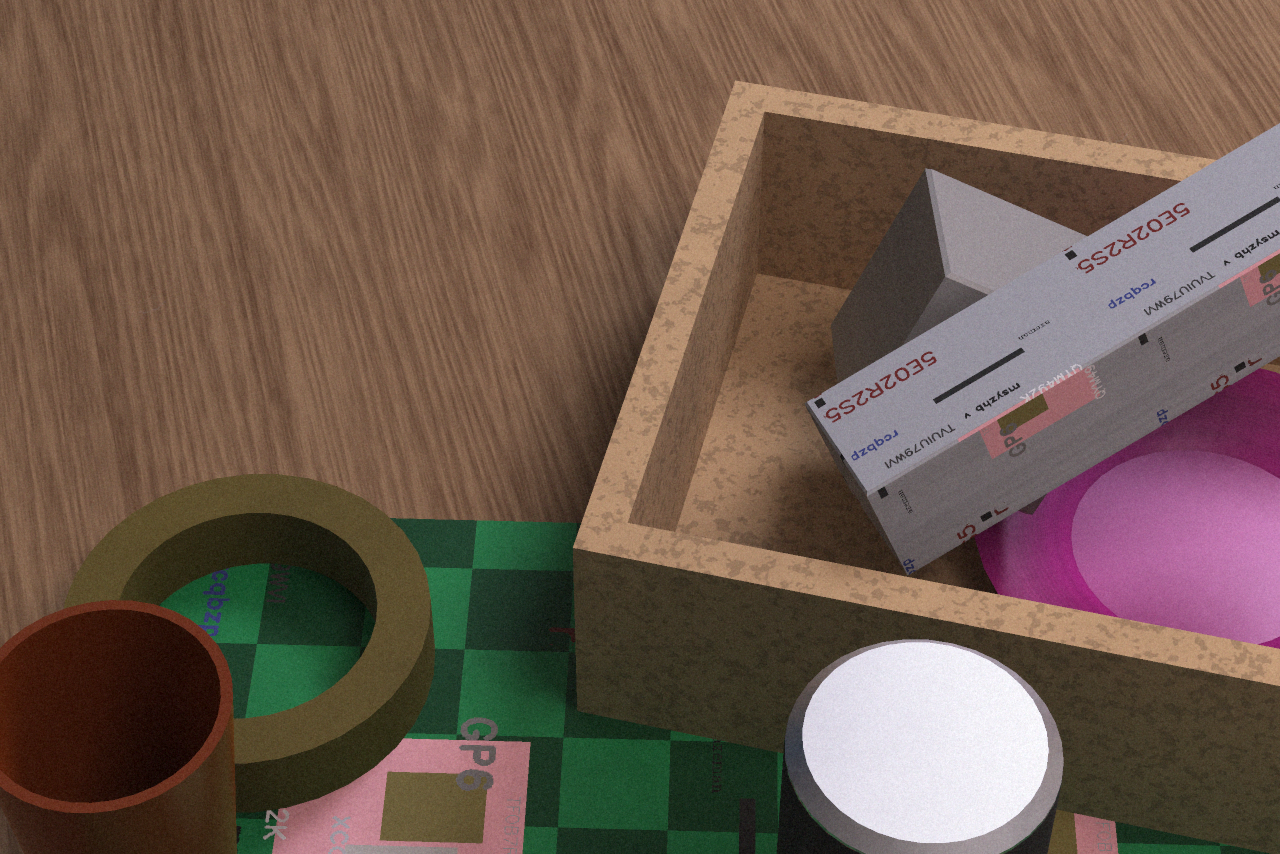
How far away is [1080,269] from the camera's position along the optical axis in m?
0.760

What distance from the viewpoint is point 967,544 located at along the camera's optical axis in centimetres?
83.9

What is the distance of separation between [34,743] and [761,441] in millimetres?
264

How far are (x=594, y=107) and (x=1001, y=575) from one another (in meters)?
0.264

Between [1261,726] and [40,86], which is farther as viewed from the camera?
[40,86]

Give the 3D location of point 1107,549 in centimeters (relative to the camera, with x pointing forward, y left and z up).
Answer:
(83.3, -14.2, -3.7)

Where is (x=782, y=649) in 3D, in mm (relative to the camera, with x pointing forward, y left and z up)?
(755, -39, -61)

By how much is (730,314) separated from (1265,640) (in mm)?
196

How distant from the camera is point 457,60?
100.1cm

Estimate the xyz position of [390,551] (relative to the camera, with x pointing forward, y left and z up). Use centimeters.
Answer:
(81.0, 7.4, -3.7)

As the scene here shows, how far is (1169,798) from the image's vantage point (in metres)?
0.761

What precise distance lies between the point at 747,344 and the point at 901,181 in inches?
2.93

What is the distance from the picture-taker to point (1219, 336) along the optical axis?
74.7 centimetres

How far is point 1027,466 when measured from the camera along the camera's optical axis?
29.54 inches

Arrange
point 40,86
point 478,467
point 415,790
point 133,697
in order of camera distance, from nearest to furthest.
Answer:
point 133,697 → point 415,790 → point 478,467 → point 40,86

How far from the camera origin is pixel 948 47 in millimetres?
1006

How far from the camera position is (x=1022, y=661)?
733mm

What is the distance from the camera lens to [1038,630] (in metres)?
0.726

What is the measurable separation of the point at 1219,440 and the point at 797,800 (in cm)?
27.6

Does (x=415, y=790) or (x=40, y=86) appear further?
(x=40, y=86)

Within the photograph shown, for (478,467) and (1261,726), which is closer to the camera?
(1261,726)

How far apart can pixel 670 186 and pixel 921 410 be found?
9.14 inches

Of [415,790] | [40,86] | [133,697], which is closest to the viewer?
[133,697]
